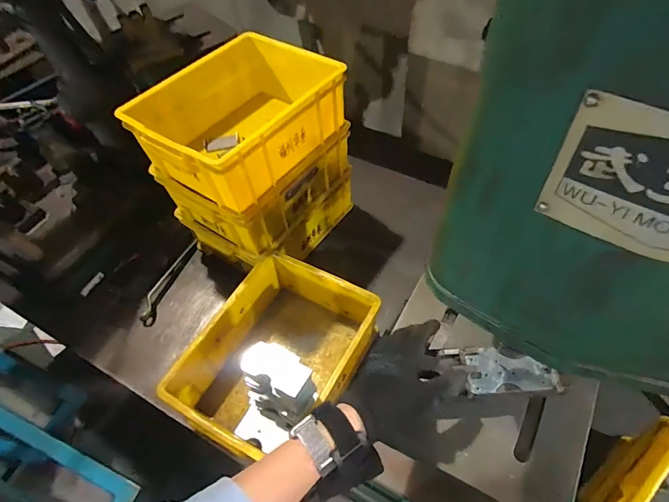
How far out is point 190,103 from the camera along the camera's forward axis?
0.816 metres

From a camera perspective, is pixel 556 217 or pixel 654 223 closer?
pixel 654 223

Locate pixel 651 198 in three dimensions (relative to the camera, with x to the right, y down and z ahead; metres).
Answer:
(0.103, -0.017, 0.123)

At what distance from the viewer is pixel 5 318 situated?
168.8 centimetres

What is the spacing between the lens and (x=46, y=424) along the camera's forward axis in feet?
4.404

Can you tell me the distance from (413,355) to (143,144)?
0.608 meters

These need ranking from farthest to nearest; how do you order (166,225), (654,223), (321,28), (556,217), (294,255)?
(321,28), (166,225), (294,255), (556,217), (654,223)

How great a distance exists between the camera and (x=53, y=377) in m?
1.441

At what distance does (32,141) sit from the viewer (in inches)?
40.09

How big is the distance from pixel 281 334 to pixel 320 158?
1.239 feet

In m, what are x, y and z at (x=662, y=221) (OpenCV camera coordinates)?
(0.109, -0.010, 0.126)

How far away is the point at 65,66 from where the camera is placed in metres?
0.928

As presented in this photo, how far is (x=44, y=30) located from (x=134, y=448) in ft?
4.266

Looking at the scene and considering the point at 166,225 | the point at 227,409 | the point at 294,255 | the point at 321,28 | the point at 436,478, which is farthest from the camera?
the point at 321,28

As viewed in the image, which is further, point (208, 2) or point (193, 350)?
point (208, 2)

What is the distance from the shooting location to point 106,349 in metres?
0.860

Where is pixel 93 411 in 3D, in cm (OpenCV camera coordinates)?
(-83.2, 55.9, 140.8)

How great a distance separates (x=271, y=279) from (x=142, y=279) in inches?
13.79

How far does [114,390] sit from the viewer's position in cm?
143.7

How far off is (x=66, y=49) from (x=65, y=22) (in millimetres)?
67

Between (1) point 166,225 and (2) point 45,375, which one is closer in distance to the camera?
(1) point 166,225

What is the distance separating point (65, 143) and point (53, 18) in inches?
12.86

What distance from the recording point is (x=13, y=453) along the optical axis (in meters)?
1.158
